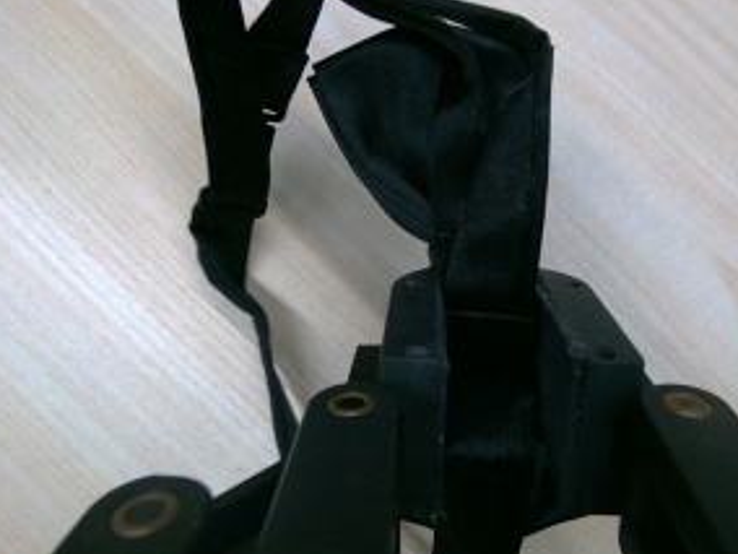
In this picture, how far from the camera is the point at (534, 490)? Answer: Somewhere near 85 millimeters.
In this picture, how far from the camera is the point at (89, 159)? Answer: Somewhere near 158 millimeters.
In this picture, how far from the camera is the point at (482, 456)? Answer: Somewhere near 85 millimeters.
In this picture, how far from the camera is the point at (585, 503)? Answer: Somewhere near 76 millimeters.
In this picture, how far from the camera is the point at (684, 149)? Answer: Somewhere near 151 millimeters.
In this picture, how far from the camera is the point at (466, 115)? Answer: Somewhere near 90 millimeters.
